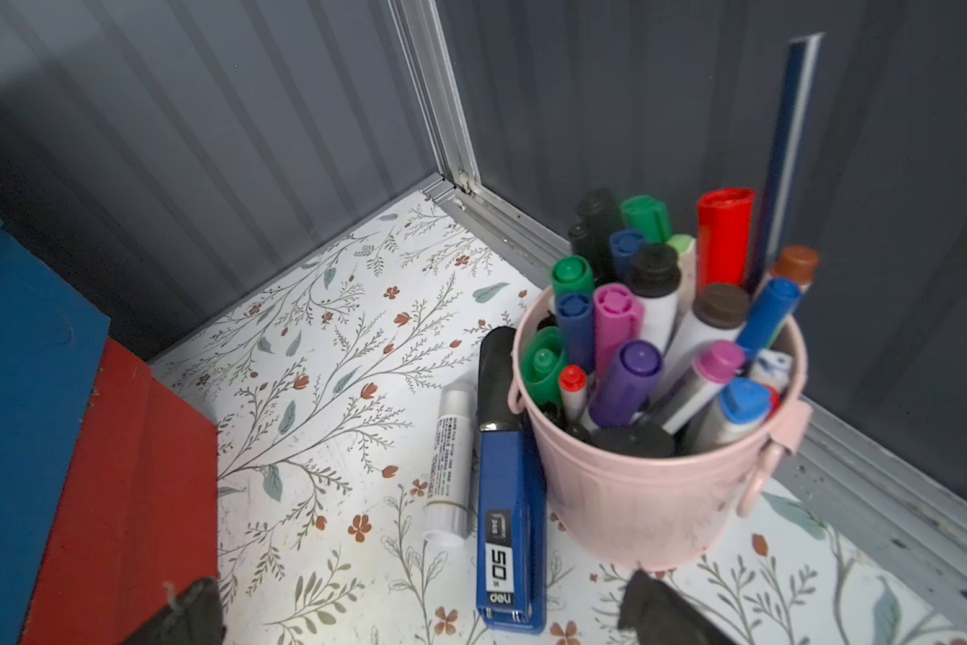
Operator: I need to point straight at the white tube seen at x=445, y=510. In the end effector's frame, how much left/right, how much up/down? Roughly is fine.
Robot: right 1 centimeter and down 9 centimeters
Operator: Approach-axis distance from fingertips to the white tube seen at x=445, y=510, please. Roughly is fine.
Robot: 12 centimeters
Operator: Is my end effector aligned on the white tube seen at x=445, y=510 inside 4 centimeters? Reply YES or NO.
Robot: NO
